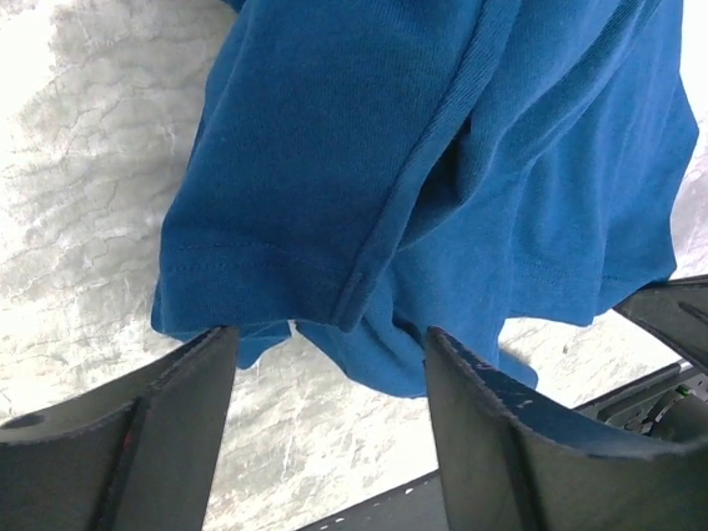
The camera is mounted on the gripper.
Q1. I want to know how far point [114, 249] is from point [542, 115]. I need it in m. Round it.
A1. Straight-line distance, point [114, 249] to point [542, 115]: 0.15 m.

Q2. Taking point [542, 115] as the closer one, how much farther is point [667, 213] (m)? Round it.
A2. In this image, point [667, 213] is behind point [542, 115] by roughly 0.11 m.

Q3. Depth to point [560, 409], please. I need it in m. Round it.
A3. Looking through the camera, point [560, 409] is about 0.09 m away.

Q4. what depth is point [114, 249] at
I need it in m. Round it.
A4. In this image, the depth of point [114, 249] is roughly 0.17 m.

